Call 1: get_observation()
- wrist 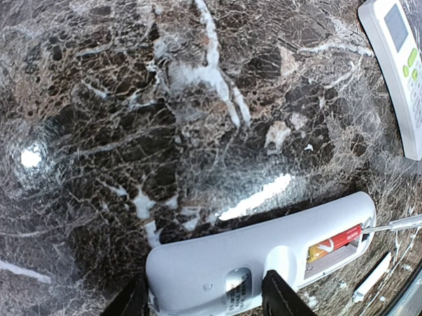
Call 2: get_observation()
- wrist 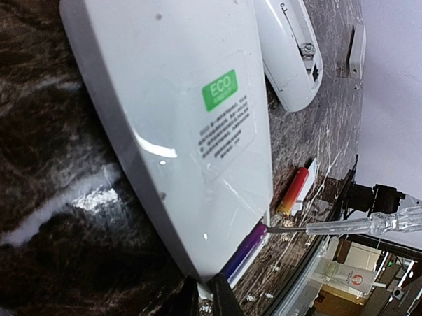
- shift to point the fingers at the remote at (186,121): 0.2 in left / 2.8 in up
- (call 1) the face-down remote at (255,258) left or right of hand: right
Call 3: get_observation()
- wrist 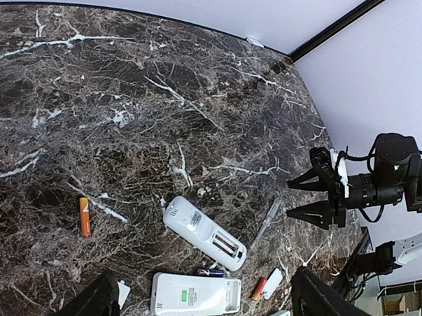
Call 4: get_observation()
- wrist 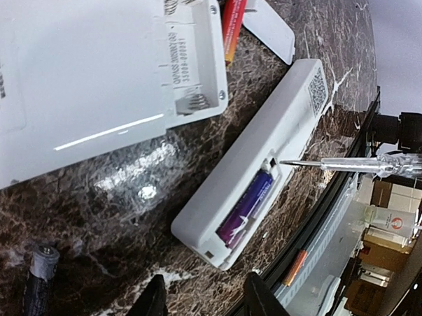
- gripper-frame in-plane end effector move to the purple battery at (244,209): 0.7 in right / 0.7 in up
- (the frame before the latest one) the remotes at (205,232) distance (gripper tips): 8.7 in
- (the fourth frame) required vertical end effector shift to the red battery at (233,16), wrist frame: 4.2 in up
